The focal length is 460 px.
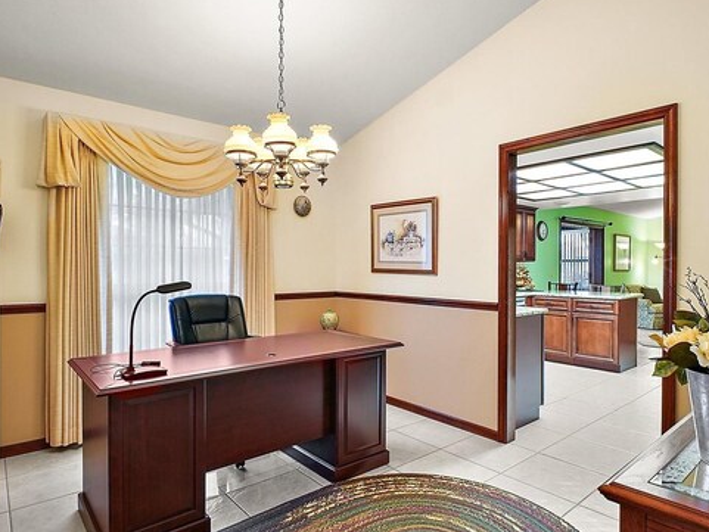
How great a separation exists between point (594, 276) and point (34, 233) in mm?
9837

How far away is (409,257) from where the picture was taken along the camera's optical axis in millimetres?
4060

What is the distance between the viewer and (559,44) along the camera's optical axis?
3.03 meters

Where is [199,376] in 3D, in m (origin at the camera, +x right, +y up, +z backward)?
(-0.71, -0.51, -2.12)

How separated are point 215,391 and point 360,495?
0.99 meters

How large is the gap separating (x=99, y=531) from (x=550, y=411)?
349cm

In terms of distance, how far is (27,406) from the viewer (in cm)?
317

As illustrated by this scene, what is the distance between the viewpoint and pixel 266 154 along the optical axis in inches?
94.5

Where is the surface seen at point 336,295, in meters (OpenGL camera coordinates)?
(-0.18, -0.32, -4.90)

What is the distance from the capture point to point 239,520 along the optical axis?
232 cm

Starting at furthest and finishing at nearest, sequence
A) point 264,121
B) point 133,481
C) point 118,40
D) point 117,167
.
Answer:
point 264,121, point 117,167, point 118,40, point 133,481

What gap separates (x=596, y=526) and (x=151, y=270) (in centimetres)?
342

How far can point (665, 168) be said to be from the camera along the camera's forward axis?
8.42 ft

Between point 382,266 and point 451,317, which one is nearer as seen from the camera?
point 451,317

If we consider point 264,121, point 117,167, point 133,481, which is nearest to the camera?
point 133,481

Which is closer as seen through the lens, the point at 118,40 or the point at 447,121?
the point at 118,40

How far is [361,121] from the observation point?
174 inches

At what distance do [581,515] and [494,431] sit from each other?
106 centimetres

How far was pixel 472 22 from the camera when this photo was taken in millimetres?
3230

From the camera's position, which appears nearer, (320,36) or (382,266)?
(320,36)

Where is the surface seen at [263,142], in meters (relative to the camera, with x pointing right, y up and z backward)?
(-0.44, 0.60, -2.29)

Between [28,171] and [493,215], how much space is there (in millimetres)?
3272

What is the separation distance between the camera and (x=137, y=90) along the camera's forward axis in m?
3.45
